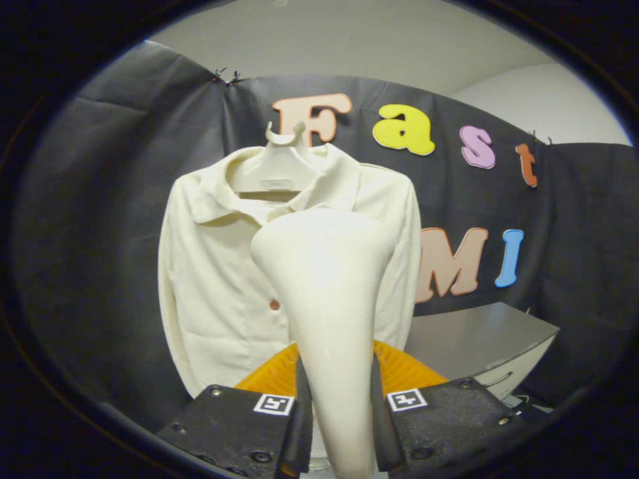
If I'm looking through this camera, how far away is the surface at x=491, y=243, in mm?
about 633 millimeters
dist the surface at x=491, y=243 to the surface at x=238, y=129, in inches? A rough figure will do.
about 42 inches
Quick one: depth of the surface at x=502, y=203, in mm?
about 615 millimeters
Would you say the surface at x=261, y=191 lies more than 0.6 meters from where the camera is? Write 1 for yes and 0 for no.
0
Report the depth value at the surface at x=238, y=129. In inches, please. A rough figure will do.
about 25 inches
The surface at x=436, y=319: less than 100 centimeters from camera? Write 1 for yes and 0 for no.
1
